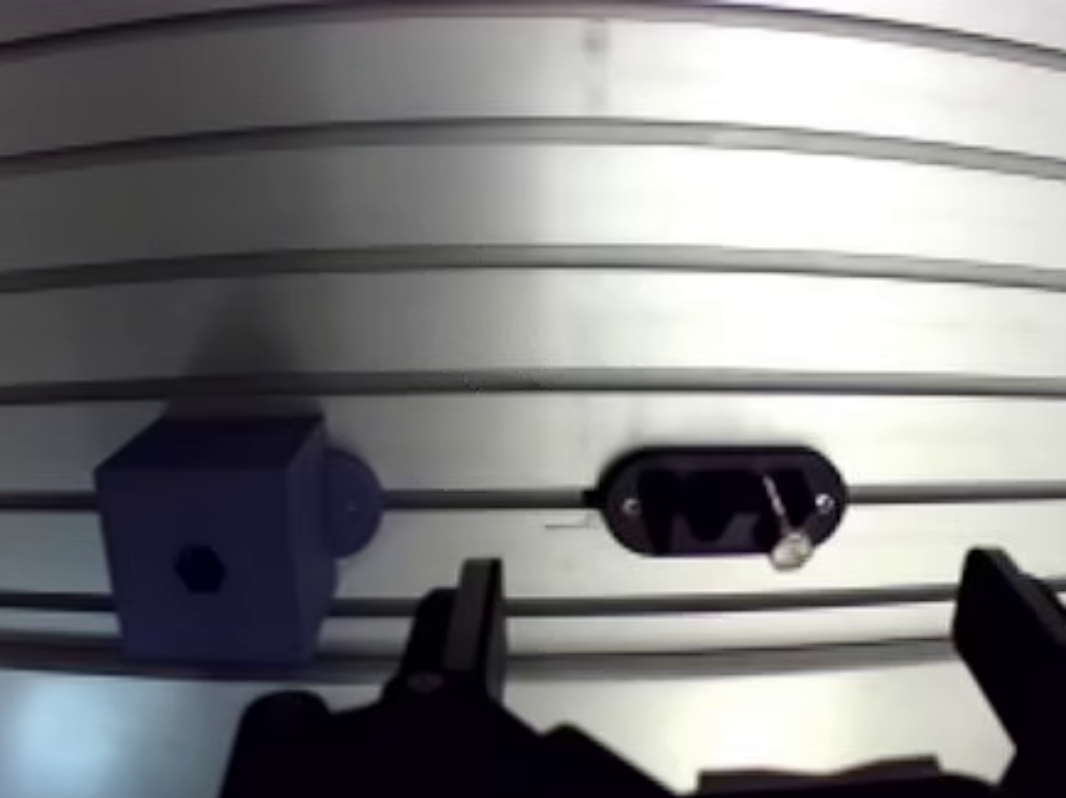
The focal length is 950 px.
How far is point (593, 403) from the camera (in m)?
0.379
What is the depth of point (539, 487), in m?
0.393
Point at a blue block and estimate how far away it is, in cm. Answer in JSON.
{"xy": [256, 529], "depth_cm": 31.3}
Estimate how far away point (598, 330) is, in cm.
37.0
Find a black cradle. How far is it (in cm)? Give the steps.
Position in the image: (664, 502)
Opposite edges: (593, 502), (848, 502)
Apparent span = 848 - 593 = 255 px
Real span: about 10.8 cm
Depth = focal length * real span / apparent span = 950 * 10.8 / 255 = 40.2 cm
